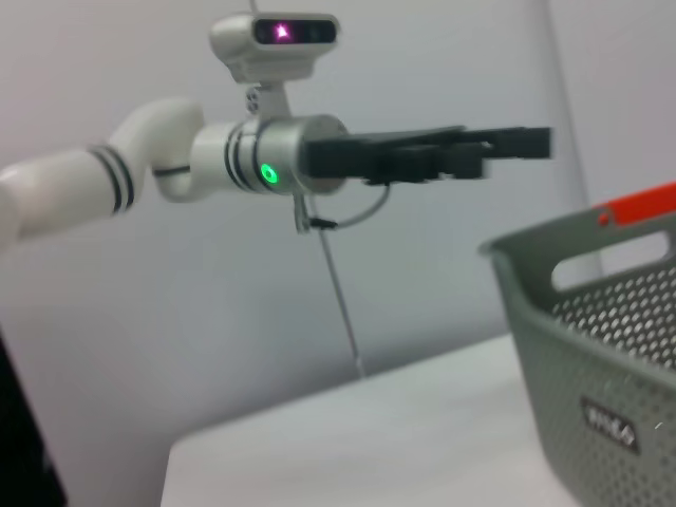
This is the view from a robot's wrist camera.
Input: What distance is pixel (534, 351) from the camera at? In centimeters, please. Tell me briefly.
Output: Close to 46.3 centimetres.
Input: Let me know the depth of pixel (343, 24). In centimeters, please. Tell me briefly.
Output: 80.5 centimetres or so.
Input: Find the depth of pixel (110, 55). In centimeters, please. Tell me briefly.
Output: Approximately 76.7 centimetres.
Input: Does pixel (310, 381) sit beyond the 44 centimetres mark from the camera?
Output: Yes
Input: From where this photo was taken, how far away is pixel (38, 41)? In centimeters, please. Answer in a sentence.
Output: I'd estimate 75.3 centimetres.
